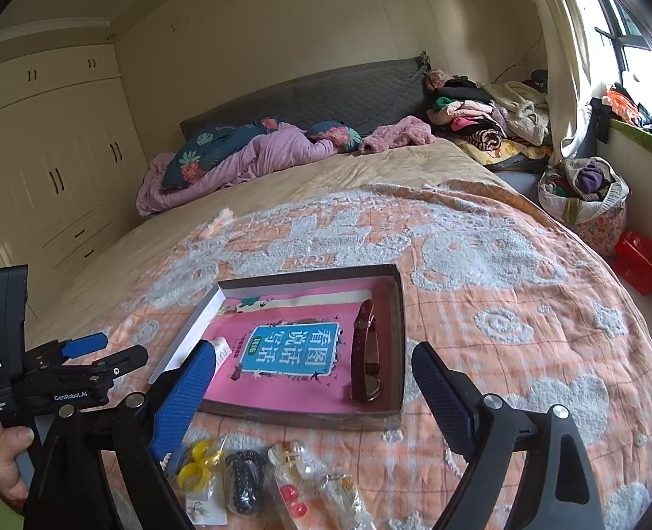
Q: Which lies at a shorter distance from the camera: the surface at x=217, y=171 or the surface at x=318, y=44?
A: The surface at x=217, y=171
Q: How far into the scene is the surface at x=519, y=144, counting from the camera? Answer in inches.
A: 45.9 in
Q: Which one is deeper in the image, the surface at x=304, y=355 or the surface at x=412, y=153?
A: The surface at x=412, y=153
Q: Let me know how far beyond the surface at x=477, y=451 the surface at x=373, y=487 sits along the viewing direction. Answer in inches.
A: 4.7 in
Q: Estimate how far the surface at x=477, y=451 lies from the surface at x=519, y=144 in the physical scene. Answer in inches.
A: 68.1 in
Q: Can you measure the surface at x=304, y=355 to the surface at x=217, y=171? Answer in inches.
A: 57.4 in
